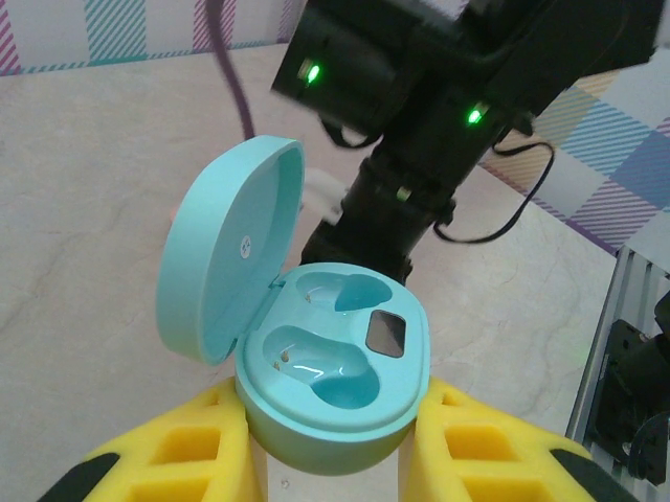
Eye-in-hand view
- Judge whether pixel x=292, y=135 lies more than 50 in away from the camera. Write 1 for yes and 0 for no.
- 0
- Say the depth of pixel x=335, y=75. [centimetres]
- 19.6 cm
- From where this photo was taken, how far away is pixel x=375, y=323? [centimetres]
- 9.3 cm
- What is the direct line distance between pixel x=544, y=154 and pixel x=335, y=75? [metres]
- 0.612 m
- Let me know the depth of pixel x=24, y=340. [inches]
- 11.3 in
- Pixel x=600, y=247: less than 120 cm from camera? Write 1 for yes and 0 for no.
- 1
